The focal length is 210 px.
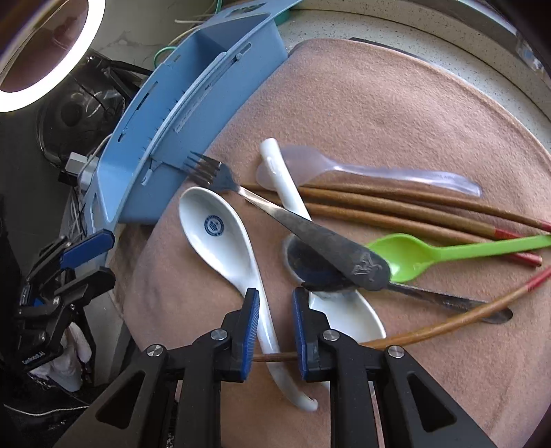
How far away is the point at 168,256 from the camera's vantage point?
6.71 inches

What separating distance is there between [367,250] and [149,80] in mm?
335

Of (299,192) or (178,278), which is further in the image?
(178,278)

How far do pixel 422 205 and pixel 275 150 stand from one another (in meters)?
0.10

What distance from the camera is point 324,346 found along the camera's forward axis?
0.244 feet

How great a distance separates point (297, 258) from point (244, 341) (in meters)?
0.06

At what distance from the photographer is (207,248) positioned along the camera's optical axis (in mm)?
144

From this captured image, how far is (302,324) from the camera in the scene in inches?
3.42

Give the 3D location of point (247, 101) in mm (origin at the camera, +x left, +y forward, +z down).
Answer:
(27, 164, -126)

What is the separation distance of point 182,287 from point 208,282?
30mm

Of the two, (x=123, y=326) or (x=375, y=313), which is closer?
(x=375, y=313)

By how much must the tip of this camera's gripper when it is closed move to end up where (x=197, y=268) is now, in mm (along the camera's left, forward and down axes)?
(63, 27, -14)

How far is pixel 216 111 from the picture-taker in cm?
16.0

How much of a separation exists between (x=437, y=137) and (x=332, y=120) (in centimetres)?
7.5

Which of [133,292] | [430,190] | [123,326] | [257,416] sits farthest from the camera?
[123,326]

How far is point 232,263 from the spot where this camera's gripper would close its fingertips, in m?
0.04

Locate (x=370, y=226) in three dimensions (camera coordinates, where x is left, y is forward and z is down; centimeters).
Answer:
(-5.3, 11.3, -0.8)

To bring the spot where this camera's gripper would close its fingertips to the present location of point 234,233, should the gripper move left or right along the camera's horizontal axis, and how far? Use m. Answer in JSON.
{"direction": "left", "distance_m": 0.029}

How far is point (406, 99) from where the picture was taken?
0.11 metres

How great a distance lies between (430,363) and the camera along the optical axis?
0.08 meters

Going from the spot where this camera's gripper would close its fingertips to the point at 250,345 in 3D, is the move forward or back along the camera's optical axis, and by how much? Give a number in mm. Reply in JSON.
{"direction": "back", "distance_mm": 49}

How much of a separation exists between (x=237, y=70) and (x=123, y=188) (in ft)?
0.68

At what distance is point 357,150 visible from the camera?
12.0 cm

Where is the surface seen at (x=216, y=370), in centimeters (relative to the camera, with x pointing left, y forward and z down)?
(2.2, 6.4, 4.7)

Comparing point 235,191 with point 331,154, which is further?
point 235,191

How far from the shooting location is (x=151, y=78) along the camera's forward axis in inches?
7.68

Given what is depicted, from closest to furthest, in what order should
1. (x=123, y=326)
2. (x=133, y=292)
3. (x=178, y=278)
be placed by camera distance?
(x=178, y=278) → (x=133, y=292) → (x=123, y=326)
